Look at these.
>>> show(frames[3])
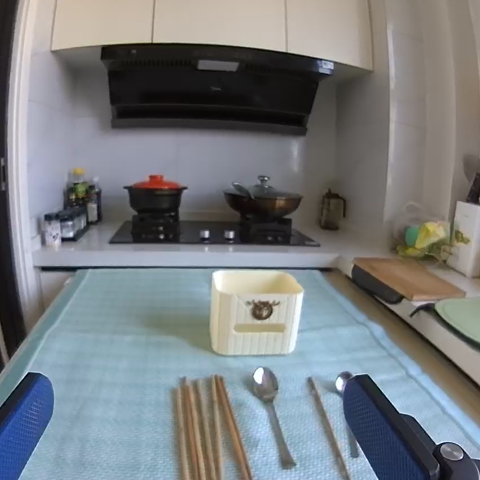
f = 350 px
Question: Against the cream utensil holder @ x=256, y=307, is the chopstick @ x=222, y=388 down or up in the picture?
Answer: down

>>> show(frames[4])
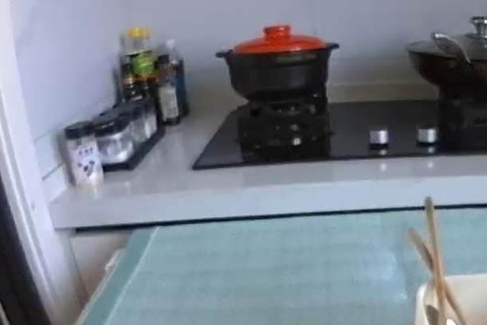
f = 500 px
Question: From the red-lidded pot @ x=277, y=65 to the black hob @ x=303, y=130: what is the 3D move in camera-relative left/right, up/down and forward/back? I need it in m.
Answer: right 0.048 m, then down 0.114 m, then forward 0.055 m

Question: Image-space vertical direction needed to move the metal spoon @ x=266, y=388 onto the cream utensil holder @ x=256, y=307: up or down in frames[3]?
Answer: up

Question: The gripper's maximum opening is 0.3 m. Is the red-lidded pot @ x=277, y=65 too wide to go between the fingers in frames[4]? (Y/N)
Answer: N

